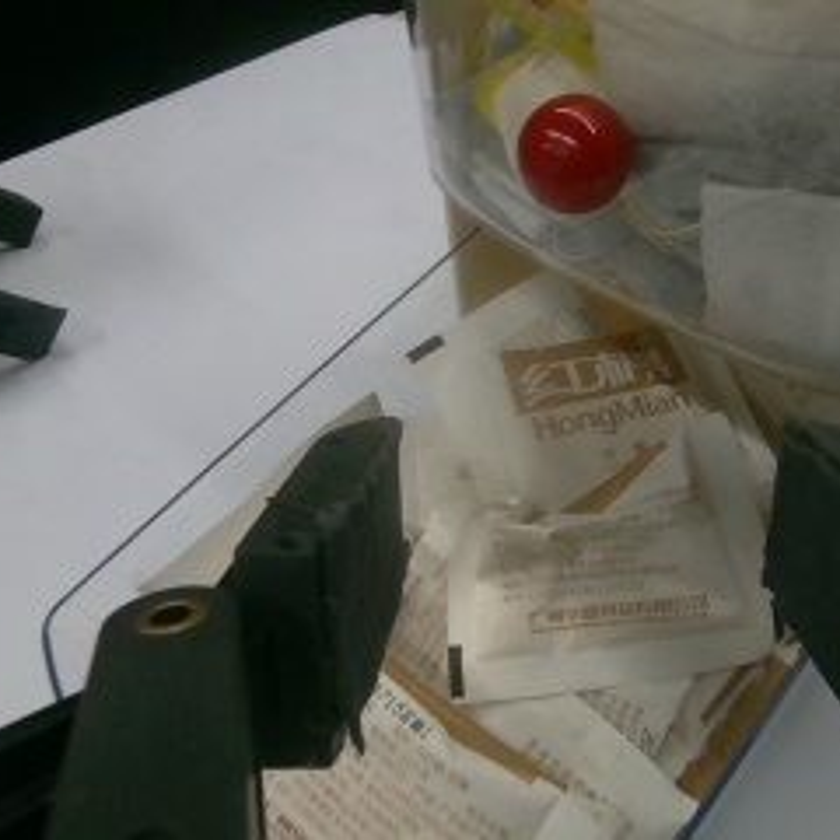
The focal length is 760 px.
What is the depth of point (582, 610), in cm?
15.6
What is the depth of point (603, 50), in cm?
11.3
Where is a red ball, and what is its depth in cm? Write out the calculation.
Location: (575, 134)
Opposite edges: (575, 96), (575, 211)
Span in pixels = 211 - 96 = 115 px
True span ≈ 1.6 cm
Depth = focal length × true span / span in pixels = 760 × 1.6 / 115 = 10.6 cm
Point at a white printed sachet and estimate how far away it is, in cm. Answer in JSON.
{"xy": [607, 600], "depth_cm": 15.8}
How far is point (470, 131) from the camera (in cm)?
15.1
